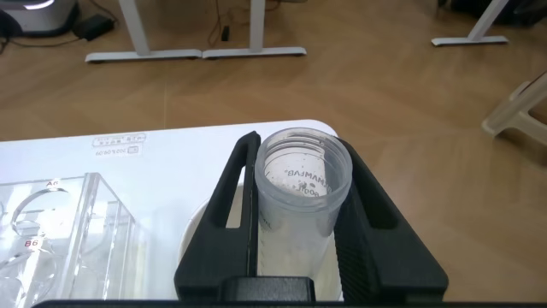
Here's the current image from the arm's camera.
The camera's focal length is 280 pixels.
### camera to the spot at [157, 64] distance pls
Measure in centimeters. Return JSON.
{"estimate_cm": 147.4}

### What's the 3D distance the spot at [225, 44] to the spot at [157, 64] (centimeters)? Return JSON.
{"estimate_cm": 40.9}

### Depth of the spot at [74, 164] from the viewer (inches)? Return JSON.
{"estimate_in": 10.2}

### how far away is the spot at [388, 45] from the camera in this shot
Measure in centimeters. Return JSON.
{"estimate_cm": 176.5}

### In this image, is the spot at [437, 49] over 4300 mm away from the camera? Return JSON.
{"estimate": false}

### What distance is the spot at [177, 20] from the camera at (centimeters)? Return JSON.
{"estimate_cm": 175.4}

